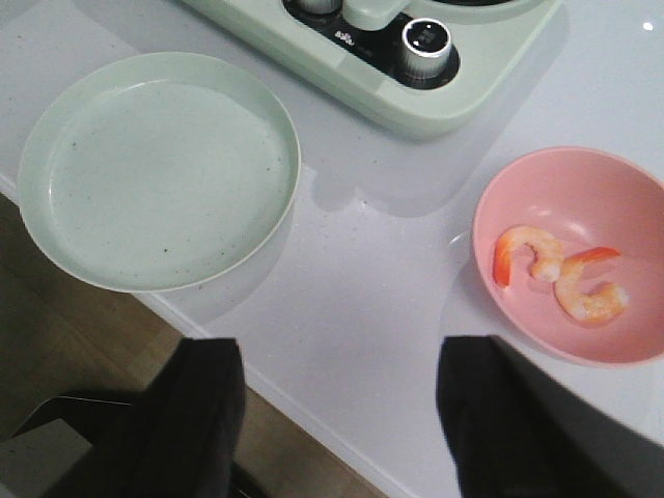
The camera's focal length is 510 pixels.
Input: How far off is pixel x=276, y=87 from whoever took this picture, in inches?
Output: Roughly 15.8 inches
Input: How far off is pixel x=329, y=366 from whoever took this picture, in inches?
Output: Roughly 12.7 inches
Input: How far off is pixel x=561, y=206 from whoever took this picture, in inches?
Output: Roughly 13.7 inches
